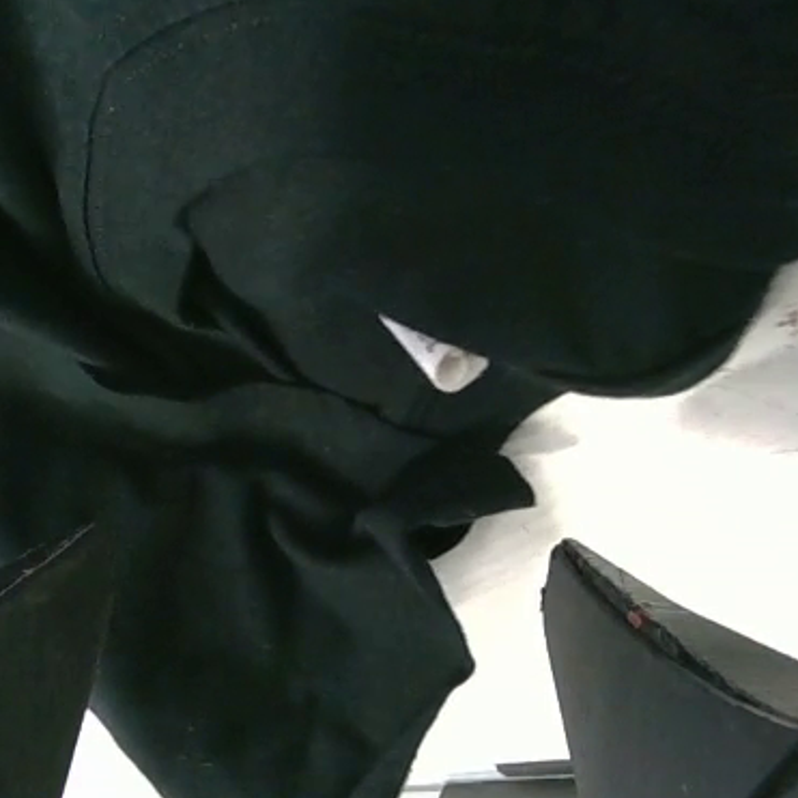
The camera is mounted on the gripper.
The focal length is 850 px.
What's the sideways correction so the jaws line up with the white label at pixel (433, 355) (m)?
right 0.018
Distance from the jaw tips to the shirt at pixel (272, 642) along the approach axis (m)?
0.014
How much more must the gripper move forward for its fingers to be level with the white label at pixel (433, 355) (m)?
0.018
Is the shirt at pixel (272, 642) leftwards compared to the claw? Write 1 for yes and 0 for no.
1
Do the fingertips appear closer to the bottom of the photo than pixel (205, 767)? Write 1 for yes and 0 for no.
0
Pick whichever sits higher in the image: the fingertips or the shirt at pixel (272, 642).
the fingertips
